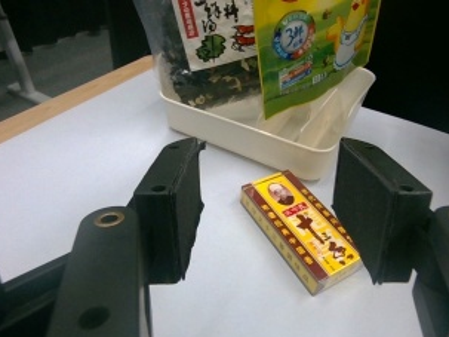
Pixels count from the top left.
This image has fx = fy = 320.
Q: Estimate the actual length of the yellow box. I need it in inches. Say it as you would aloud.
A: Five inches.
Q: Please tell me the depth of the yellow box as seen from the camera. I need it in inches. Say it as you would aloud.
A: Eleven inches.
